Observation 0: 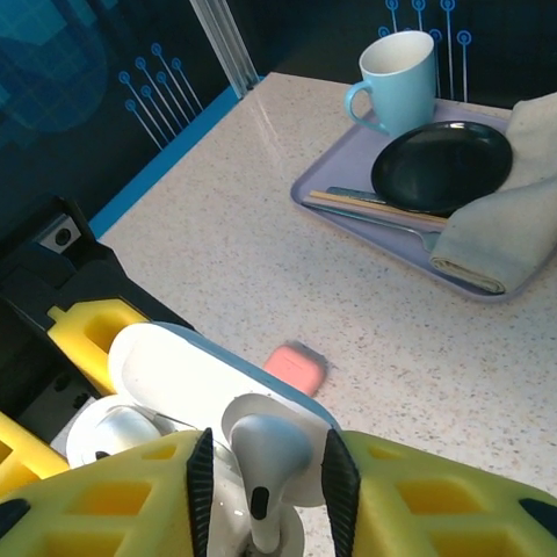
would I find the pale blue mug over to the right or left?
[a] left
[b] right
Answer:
[b]
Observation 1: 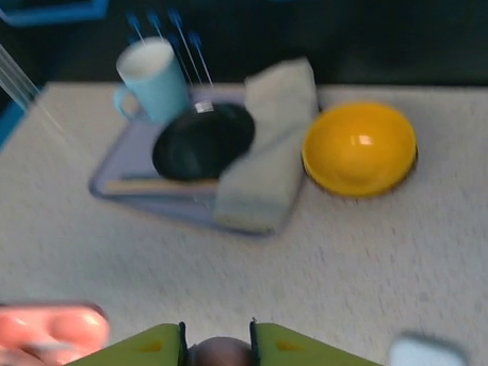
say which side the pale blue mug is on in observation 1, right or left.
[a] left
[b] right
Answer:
[a]
